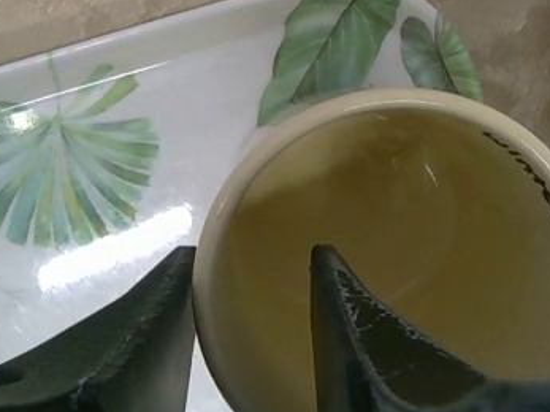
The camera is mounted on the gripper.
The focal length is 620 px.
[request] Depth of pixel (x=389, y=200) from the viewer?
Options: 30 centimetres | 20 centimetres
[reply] 20 centimetres
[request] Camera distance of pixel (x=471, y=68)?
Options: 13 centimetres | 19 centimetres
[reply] 19 centimetres
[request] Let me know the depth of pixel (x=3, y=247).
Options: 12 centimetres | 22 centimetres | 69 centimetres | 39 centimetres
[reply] 22 centimetres
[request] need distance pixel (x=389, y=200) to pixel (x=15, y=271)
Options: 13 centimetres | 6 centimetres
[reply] 13 centimetres
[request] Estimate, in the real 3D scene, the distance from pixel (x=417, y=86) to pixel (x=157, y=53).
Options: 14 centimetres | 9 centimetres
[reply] 9 centimetres
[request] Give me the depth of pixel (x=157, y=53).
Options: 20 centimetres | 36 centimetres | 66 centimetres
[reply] 20 centimetres
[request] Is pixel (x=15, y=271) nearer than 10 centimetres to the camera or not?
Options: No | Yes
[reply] No
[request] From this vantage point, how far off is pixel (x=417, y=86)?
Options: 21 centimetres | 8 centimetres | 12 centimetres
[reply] 21 centimetres
